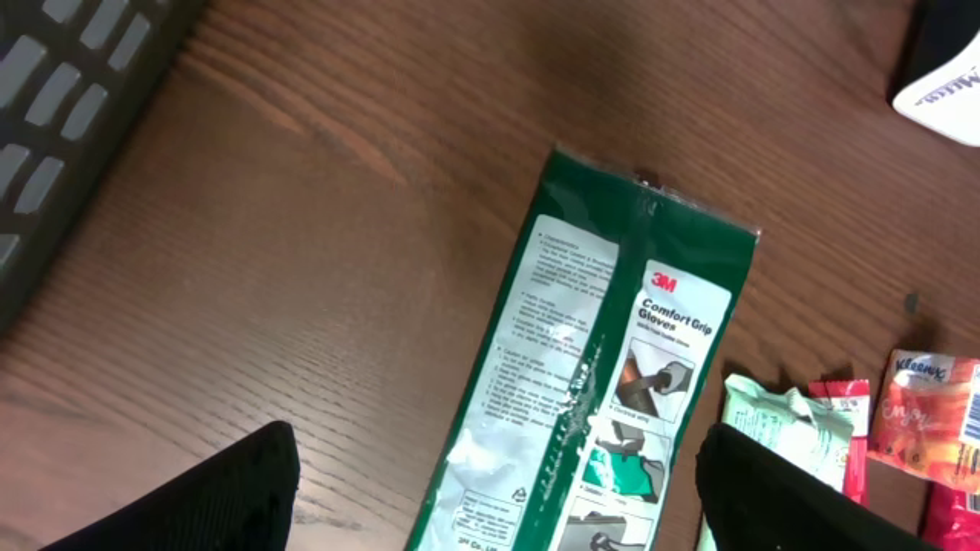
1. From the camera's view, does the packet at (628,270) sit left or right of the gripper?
right
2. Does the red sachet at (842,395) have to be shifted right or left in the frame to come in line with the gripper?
left
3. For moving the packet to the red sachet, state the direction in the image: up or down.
down
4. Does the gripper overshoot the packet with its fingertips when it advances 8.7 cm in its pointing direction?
no
